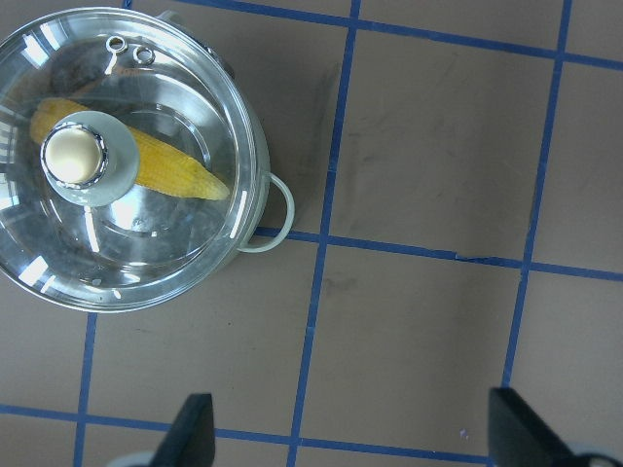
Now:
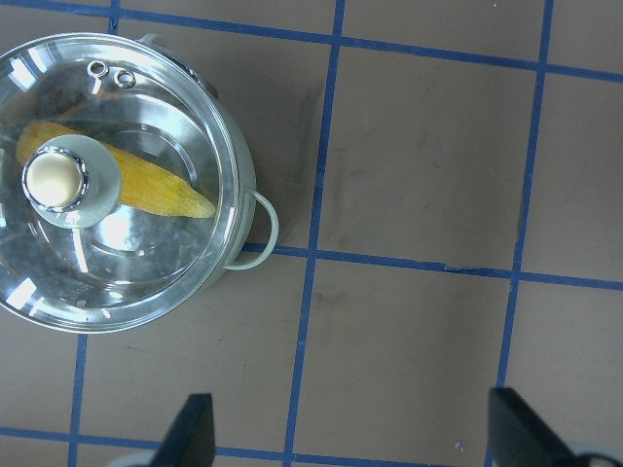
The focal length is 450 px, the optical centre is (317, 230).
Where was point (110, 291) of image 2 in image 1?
[125, 272]
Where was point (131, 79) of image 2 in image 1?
[151, 55]
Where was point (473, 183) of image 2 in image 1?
[487, 172]
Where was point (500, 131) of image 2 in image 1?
[516, 120]
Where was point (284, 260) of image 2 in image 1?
[296, 245]
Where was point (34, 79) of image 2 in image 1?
[47, 56]
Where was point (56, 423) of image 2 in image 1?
[65, 403]
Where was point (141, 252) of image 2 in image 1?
[154, 233]
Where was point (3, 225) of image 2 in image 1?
[16, 203]
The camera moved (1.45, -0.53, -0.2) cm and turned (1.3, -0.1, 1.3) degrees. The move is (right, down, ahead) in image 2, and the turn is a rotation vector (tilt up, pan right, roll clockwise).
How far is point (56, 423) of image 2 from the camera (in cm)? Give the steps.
In image 1: (65, 403)
Lens distortion: small
With the camera's turn undone = (65, 403) rotated by (-1.3, 0.1, -1.3) degrees = (68, 420)
Disparity in x = 68 - 56 = 12 px
Pixels from centre = 68 - 317 = -249 px
Depth = (focal length × move right - pixels from centre × move ahead) / disparity = (450 × 1.45 - (-249) × (-0.2)) / 12 = (652.5 - 49.8) / 12 = 602.7 / 12 = 50.2 cm
